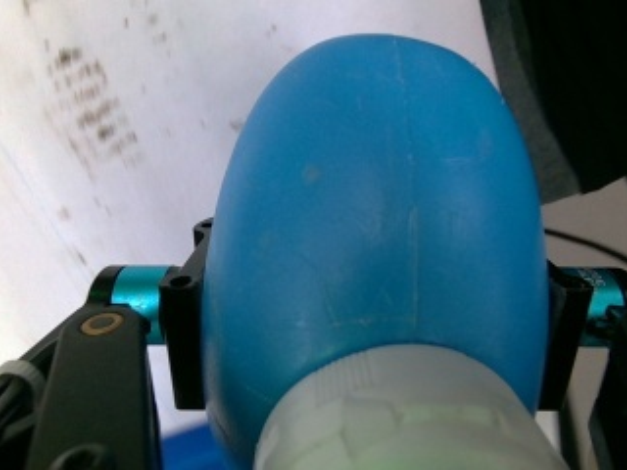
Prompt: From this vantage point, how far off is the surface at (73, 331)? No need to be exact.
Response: It's roughly 7 centimeters from the lens.

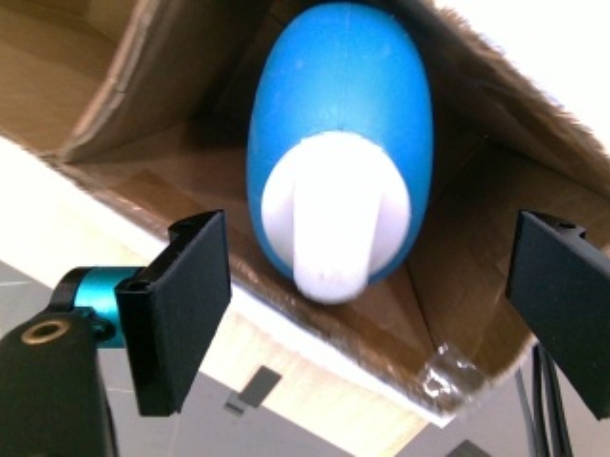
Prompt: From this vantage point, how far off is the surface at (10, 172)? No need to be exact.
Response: It's roughly 31 centimeters from the lens.

